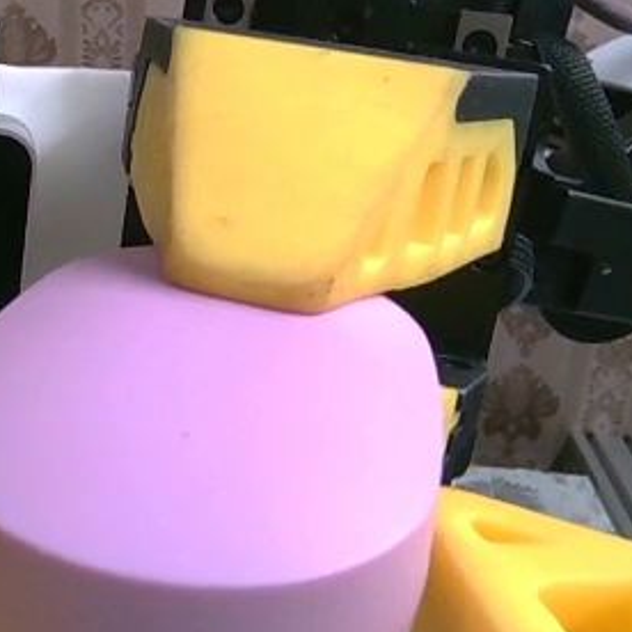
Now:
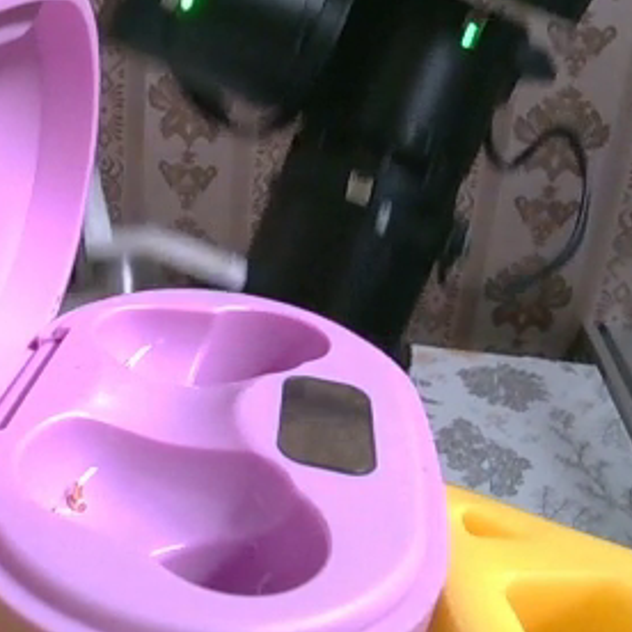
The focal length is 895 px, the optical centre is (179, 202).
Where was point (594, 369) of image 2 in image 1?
[586, 481]
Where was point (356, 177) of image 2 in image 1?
hidden
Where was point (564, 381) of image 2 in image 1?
[557, 493]
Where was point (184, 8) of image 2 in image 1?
hidden
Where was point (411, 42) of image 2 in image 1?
hidden
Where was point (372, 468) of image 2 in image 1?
moved
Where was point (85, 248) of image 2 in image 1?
hidden
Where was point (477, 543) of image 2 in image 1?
on the gripper
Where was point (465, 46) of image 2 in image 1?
hidden
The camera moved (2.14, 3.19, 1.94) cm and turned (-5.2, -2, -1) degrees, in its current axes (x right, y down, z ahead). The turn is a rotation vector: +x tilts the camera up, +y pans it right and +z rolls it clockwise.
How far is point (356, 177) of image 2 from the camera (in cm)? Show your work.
Match in image 1: hidden, so can't triangulate
Depth ≈ 26.5 cm
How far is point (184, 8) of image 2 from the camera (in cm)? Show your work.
Match in image 1: hidden, so can't triangulate
Depth ≈ 24.5 cm
